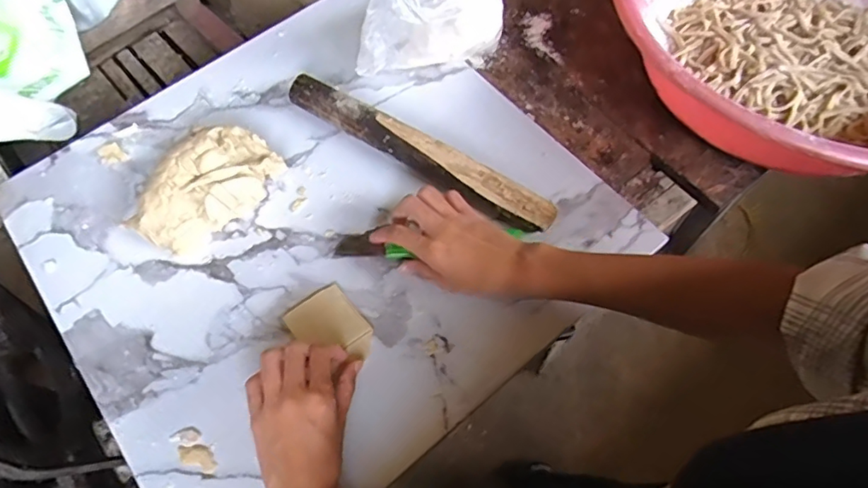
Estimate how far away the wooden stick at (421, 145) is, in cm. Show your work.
Edge pixels: (293, 81), (550, 226)
Actual size ~ 30.1 cm
Apparent size = sqrt((550 - 293)**2 + (226 - 81)**2) = 295 px
Focal length ~ 540 px
Distance from the camera = focal length * actual size / apparent size = 540 * 30.1 / 295 = 55.1 cm
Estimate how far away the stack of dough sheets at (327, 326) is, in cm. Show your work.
Edge pixels: (309, 295), (364, 360)
Actual size ~ 7.6 cm
Apparent size = sqrt((364 - 309)**2 + (360 - 295)**2) = 85 px
Distance from the camera = focal length * actual size / apparent size = 540 * 7.6 / 85 = 48.3 cm
